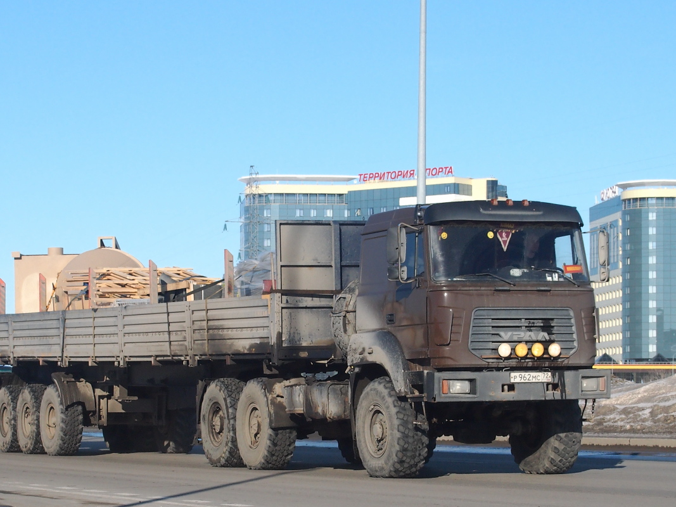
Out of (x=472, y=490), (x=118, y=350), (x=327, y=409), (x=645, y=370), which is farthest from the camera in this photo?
(x=645, y=370)

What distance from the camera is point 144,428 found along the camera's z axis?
825 inches

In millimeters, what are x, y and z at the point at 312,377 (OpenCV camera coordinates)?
(-361, 1720, 14551)

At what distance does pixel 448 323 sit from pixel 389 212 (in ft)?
6.63

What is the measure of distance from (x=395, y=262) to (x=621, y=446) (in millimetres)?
9765

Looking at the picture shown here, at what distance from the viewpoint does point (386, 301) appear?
1270 centimetres

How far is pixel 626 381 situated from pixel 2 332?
26291 millimetres

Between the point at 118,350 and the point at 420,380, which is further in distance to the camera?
the point at 118,350

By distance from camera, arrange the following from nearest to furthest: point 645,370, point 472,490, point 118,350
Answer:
point 472,490, point 118,350, point 645,370

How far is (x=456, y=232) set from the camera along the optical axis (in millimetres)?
12089

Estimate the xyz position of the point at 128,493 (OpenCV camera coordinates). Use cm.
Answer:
(-242, 277, 1209)

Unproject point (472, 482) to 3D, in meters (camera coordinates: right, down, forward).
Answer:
(1.60, 2.72, 12.47)

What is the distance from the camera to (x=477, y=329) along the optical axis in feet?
38.2

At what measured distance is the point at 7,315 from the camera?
21678 mm

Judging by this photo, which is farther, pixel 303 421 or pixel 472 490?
pixel 303 421

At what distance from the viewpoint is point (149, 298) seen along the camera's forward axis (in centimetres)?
1942

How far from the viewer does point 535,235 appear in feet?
40.5

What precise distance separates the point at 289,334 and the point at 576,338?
13.9ft

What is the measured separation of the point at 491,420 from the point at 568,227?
2551 mm

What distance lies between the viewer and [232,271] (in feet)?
52.6

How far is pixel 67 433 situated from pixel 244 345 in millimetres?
5955

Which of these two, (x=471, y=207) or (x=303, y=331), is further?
(x=303, y=331)

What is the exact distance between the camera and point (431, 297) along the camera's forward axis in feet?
38.8
